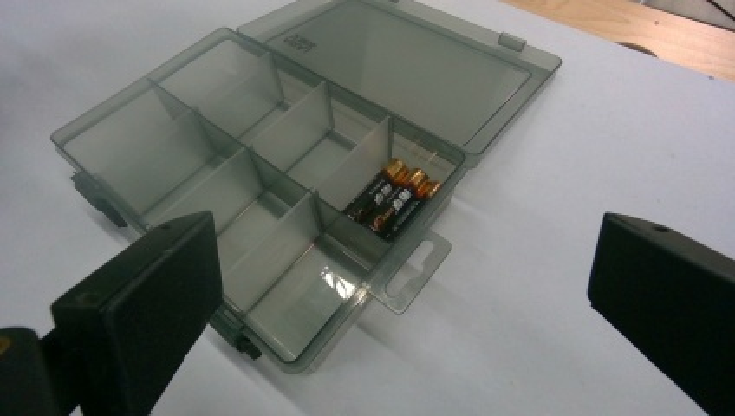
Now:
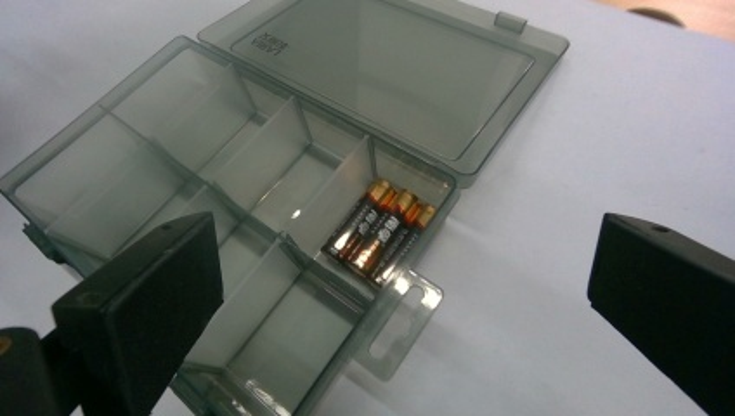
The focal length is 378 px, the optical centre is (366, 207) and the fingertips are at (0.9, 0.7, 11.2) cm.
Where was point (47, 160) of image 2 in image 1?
[97, 120]
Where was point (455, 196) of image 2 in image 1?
[460, 173]
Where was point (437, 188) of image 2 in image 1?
[445, 168]
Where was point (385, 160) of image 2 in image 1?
[401, 142]
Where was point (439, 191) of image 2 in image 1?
[446, 171]
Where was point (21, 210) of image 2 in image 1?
[70, 161]
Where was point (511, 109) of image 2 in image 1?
[508, 110]
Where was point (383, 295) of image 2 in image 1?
[399, 245]
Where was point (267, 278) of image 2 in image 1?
[289, 235]
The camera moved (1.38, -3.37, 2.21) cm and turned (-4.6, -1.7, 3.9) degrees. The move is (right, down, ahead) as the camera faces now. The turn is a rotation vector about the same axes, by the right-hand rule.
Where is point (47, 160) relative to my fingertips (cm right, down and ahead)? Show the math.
In image 1: (97, 120)
Lens distortion: small
With the camera's turn undone = (97, 120) rotated by (4.6, 1.7, -3.9) degrees = (102, 108)
Parallax in x = 102 − 47 = 55 px
Pixels from centre = 102 − 366 = -264 px
Depth = (focal length × move right − pixels from centre × move ahead) ÷ parallax = (378 × 1.38 − (-264) × 2.21) ÷ 55 = (521.64 − (-583.44)) ÷ 55 = 1105.08 ÷ 55 = 20.1 cm
Right of the camera ≈ -17.2 cm
Down from the camera ≈ -2.5 cm
From the fingertips = (right, down, depth) − fingertips = (-17.2, -2.5, 20.1) − (0.9, 0.7, 11.2) = (-18.1, -3.2, 8.9) cm
Between the fingers? no
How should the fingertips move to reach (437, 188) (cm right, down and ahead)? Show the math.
In image 1: (445, 168)
Lens distortion: small
With the camera's turn undone = (445, 168) rotated by (4.6, 1.7, -3.9) degrees = (454, 131)
Parallax in y = 131 − 188 = -57 px
Pixels from centre = 131 − 207 = -76 px
Depth = (focal length × move down − pixels from centre × move ahead) ÷ parallax = (378 × (-3.37) − (-76) × 2.21) ÷ (-57) = (-1273.86 − (-167.96)) ÷ (-57) = -1105.9 ÷ (-57) = 19.4 cm
Right of the camera = (x − centre x) × depth ÷ focal length = (437 − 366) × 19.4 ÷ 378 = 3.6 cm
Down from the camera = (y − centre y) × depth ÷ focal length = (188 − 207) × 19.4 ÷ 378 = -1.0 cm
From the fingertips = (right, down, depth) − fingertips = (3.6, -1.0, 19.4) − (0.9, 0.7, 11.2) = (2.7, -1.7, 8.2) cm
Between the fingers? no
